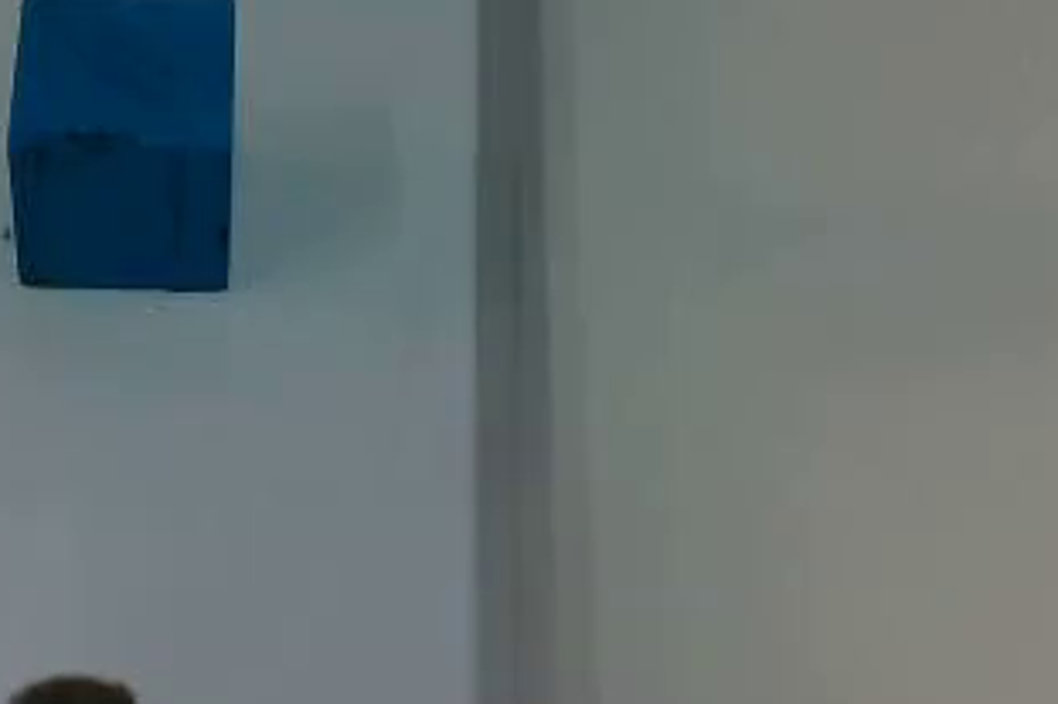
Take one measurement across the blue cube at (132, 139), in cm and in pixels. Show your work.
True size ≈ 4.8 cm
Opposite edges: (8, 137), (232, 142)
Size in pixels = √((232 − 8)² + (142 − 137)²) = 224 px
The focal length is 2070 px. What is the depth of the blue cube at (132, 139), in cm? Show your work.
Distance = focal length × true size / size in pixels = 2070 × 4.8 / 224 = 44.4 cm
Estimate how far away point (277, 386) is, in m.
0.46
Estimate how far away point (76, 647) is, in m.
0.41
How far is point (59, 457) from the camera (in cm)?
44.5
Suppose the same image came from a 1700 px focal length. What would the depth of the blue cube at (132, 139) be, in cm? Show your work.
Distance = focal length × true size / size in pixels = 1700 × 4.8 / 224 = 36.4 cm
